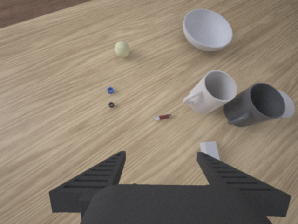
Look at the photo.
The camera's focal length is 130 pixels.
[request] Which is the more distant of the bowl at 206,29 and the ball at 122,49?
[reply] The bowl
[request] Which is the more distant of the mug at 216,88 and point 130,163?
[reply] The mug at 216,88
[request] Which is the more distant of the nut at 111,103 and point 90,43?
[reply] Point 90,43
[request] Which is the more distant of point 73,65 and point 258,36?
[reply] Point 258,36
[request] Checking: how far is the battery at 162,117 from point 34,15? Roughly is fine.
[reply] 1686 millimetres
[request] The battery at 162,117 — depth? Roughly is fine.
[reply] 346 millimetres
